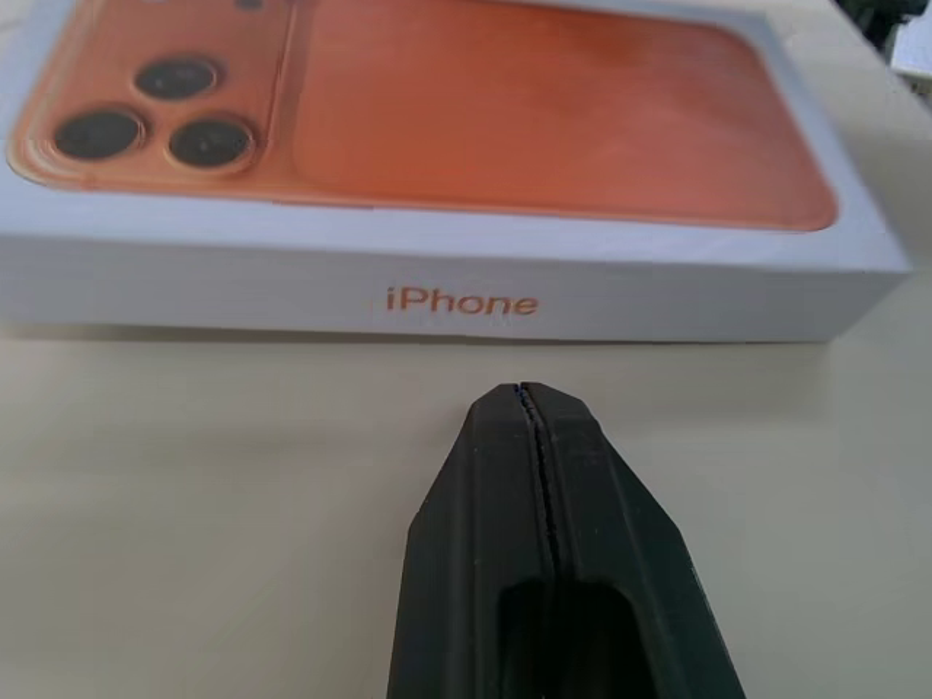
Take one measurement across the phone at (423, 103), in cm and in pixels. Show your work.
Actual size ≈ 15.5 cm
Edges: (39, 82), (793, 124)
Size in the image = sqrt((793 - 39)^2 + (124 - 82)^2) = 755 px
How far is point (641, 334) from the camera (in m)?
0.114
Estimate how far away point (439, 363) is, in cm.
11.0
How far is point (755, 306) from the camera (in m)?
0.111
